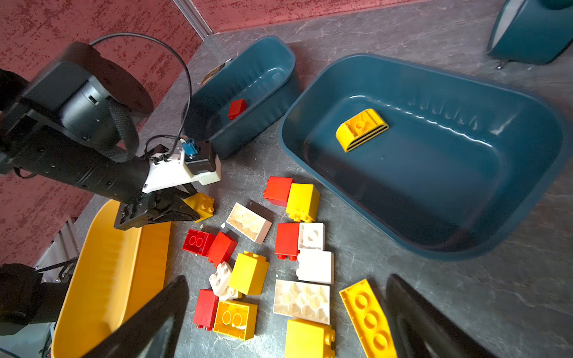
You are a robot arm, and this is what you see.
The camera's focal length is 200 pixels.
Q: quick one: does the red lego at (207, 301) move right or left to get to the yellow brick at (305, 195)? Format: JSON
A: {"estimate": "right"}
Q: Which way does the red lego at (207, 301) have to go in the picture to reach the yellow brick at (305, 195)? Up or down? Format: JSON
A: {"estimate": "up"}
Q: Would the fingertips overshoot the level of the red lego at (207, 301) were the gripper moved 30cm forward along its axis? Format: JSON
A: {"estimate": true}
